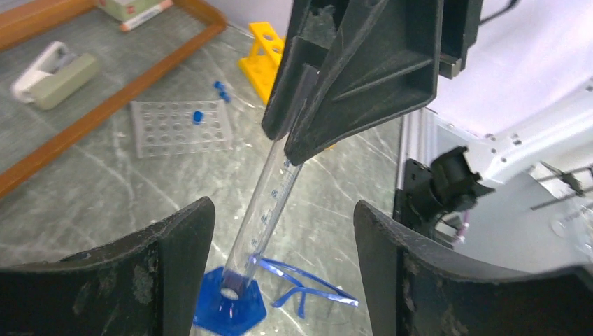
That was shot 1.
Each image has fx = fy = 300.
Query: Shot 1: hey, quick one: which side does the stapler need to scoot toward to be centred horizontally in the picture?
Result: right
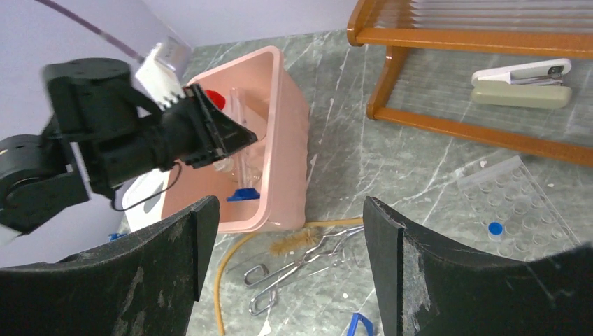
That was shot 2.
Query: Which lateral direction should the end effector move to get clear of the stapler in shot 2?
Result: left
